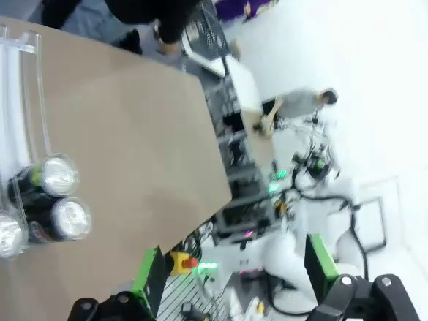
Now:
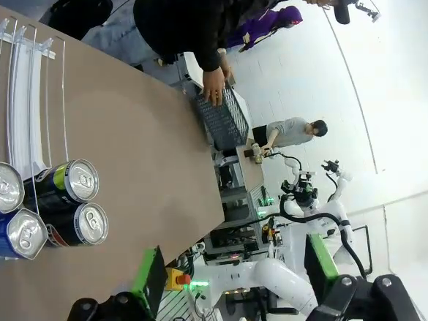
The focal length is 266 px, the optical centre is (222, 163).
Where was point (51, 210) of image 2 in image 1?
[35, 207]
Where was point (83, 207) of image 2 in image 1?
[61, 202]
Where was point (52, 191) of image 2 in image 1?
[32, 189]
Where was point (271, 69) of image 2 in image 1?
[275, 43]
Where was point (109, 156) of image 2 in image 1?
[100, 144]
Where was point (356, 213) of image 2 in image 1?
[370, 184]
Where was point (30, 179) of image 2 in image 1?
[14, 178]
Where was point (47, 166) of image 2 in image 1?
[32, 162]
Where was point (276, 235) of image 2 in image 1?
[289, 211]
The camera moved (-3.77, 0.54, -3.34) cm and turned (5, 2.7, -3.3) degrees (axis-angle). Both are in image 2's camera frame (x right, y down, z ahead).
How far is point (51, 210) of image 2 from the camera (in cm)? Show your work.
In image 1: (35, 207)
Lens distortion: too large to triangulate
Depth by eye ≈ 31.7 cm
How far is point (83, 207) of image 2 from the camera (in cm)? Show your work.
In image 1: (61, 202)
Lens distortion: too large to triangulate
Depth by eye ≈ 30.1 cm
